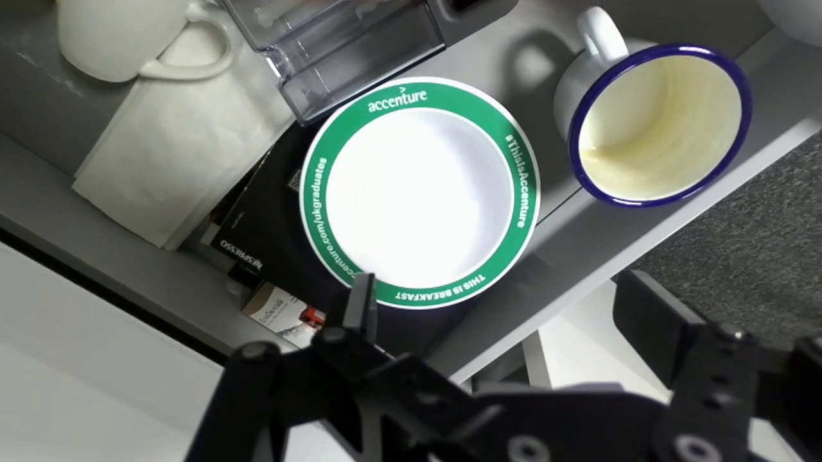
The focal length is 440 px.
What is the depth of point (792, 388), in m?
0.105
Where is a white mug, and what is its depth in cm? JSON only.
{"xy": [122, 38], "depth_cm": 26.6}
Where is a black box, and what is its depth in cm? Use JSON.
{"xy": [270, 225], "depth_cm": 34.9}
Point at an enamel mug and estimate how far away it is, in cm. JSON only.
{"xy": [661, 129], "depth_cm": 30.1}
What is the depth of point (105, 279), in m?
0.343
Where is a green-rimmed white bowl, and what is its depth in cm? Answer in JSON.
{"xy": [417, 199], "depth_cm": 31.8}
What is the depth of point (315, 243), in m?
0.313
